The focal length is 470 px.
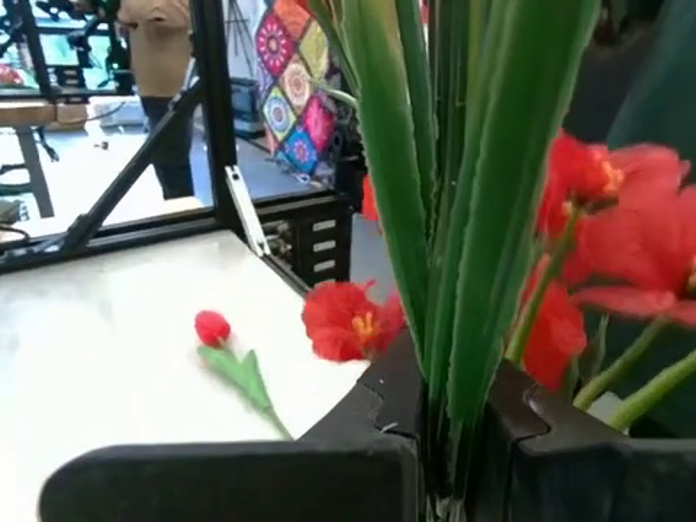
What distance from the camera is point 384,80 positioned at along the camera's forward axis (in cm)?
6.8

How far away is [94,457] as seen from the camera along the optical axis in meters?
0.037

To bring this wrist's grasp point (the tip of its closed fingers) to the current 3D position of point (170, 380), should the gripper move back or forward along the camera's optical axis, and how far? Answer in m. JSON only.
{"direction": "forward", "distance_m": 0.365}

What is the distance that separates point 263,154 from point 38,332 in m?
3.812

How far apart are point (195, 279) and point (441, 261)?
24.20 inches

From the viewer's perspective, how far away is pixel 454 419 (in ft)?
0.243

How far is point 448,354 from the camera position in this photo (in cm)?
7.3

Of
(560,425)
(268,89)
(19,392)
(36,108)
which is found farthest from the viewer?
(268,89)

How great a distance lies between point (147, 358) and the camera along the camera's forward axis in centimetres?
50.2

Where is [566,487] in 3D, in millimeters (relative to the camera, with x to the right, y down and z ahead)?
(21, 21, 42)

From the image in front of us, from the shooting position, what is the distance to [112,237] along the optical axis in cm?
72.7

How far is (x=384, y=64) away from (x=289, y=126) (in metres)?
3.662

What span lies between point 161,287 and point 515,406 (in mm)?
620

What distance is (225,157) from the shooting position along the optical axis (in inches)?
29.31

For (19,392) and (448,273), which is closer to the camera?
(448,273)

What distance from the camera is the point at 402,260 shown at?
74 millimetres

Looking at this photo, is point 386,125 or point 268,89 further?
point 268,89

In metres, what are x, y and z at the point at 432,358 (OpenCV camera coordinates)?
(0.014, 0.016, 0.075)

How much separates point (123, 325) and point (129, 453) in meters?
0.571

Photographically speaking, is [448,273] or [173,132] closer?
[448,273]

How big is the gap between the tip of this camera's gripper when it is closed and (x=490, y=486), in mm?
44

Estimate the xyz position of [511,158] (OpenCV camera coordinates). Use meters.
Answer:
(0.021, -0.013, 0.059)

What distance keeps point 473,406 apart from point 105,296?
625mm

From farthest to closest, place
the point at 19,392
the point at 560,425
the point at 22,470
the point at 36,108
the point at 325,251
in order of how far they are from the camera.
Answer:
the point at 36,108 → the point at 325,251 → the point at 19,392 → the point at 22,470 → the point at 560,425

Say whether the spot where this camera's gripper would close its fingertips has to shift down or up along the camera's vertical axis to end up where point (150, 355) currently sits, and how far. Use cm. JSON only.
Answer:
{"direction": "down", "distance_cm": 7.9}

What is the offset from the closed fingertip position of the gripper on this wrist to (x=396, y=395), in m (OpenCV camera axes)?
(-0.013, 0.000, -0.038)

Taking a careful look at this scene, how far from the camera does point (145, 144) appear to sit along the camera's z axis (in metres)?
0.684
